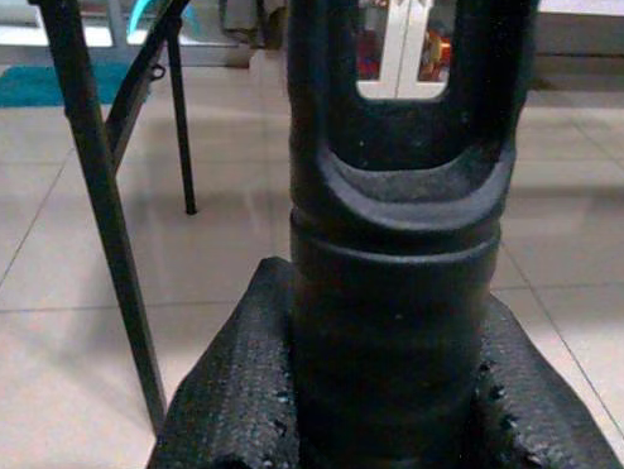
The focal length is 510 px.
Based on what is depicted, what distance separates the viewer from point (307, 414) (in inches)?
2.57

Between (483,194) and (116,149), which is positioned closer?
(483,194)

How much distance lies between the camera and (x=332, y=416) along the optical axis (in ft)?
0.21

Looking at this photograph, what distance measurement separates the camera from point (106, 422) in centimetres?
79.0

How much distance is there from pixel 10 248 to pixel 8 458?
473 mm

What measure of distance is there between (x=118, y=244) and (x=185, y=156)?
0.54m

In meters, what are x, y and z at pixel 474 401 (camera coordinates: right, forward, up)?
(0.020, 0.064, -0.021)

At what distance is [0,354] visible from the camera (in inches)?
34.42

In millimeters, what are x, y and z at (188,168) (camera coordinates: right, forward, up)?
(-263, 1101, 140)

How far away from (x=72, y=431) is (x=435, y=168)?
2.834 ft

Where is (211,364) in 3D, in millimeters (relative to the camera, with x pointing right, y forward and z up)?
(-13, 64, -16)

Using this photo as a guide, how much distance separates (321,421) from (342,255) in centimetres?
2.3

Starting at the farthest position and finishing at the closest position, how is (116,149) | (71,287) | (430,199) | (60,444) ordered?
(71,287) → (60,444) → (116,149) → (430,199)

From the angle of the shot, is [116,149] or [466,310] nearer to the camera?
[466,310]

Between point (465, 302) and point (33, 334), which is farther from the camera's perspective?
point (33, 334)

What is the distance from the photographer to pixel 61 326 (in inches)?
36.29

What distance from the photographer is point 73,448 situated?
29.91 inches

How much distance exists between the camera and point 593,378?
896mm

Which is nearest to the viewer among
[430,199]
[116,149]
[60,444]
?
[430,199]

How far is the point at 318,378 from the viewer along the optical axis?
6.3 centimetres

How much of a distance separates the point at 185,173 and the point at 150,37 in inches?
21.73

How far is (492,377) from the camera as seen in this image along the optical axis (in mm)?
63

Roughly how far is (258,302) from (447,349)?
1.13 inches
